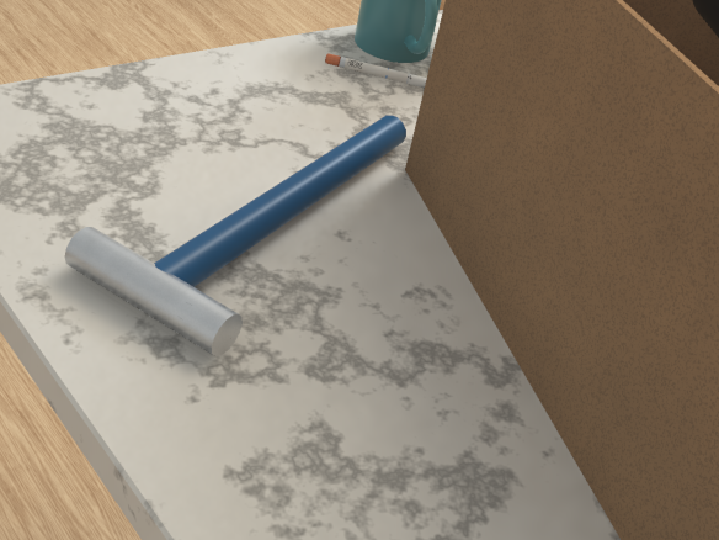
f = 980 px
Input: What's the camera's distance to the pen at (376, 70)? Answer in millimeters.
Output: 842mm.
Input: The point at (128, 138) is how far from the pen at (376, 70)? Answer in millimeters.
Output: 240mm.
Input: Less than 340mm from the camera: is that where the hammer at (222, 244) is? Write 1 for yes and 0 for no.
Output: 0
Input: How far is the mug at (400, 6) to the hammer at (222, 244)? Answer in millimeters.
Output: 350mm.
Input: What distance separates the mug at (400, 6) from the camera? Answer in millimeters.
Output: 843mm.
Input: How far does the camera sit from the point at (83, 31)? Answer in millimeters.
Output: 2377mm.
